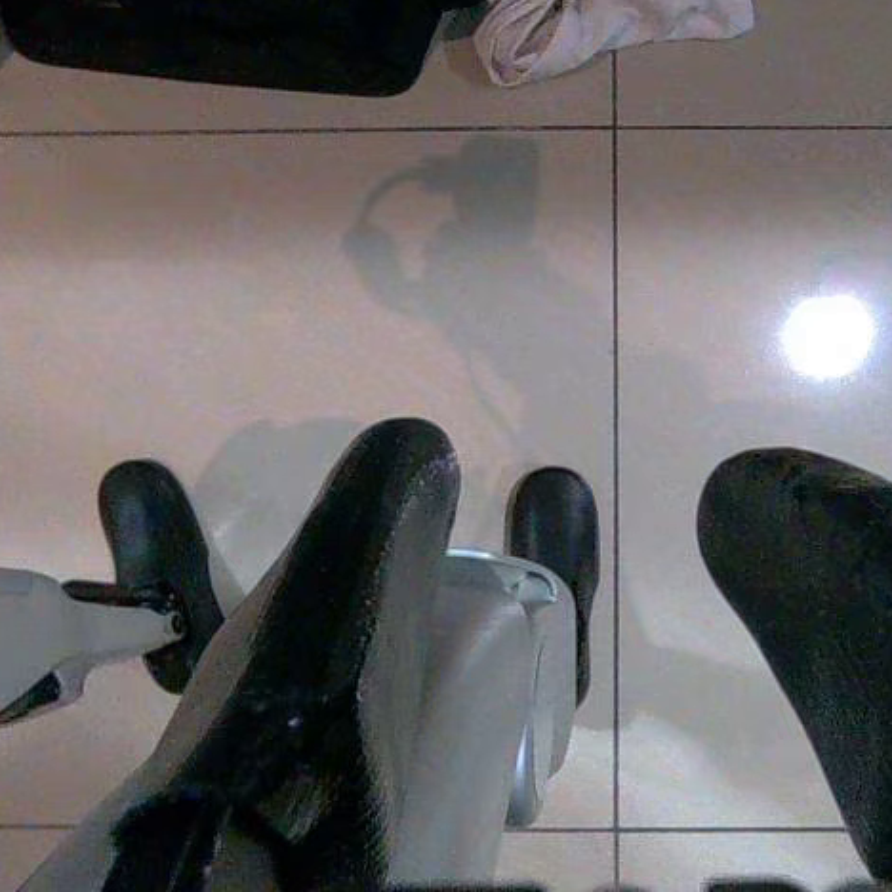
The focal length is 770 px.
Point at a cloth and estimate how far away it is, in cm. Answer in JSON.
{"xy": [616, 18], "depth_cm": 58.7}
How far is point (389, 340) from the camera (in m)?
0.63
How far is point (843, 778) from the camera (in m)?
0.07
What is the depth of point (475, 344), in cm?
62.5
